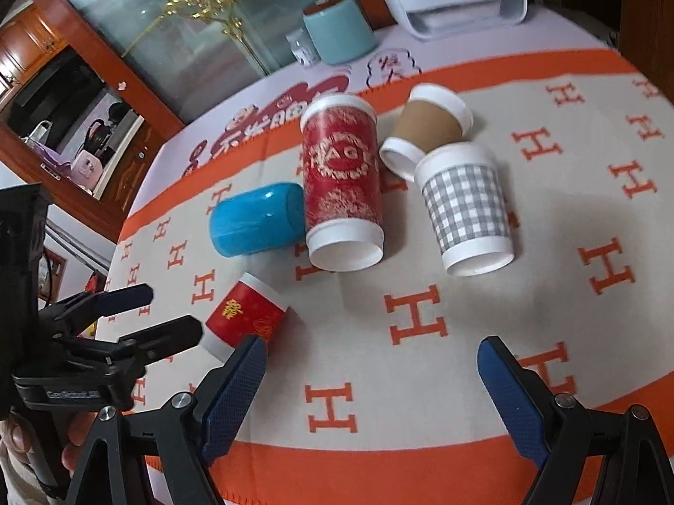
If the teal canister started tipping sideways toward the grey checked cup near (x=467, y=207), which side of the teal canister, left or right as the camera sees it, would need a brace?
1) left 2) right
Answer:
2) right
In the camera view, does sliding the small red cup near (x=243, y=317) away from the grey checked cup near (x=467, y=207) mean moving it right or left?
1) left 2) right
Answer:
1) left
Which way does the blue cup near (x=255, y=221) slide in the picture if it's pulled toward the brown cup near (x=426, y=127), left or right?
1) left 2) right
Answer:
2) right
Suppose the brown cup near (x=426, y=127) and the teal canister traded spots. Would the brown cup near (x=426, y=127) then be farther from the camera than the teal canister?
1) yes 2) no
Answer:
1) yes
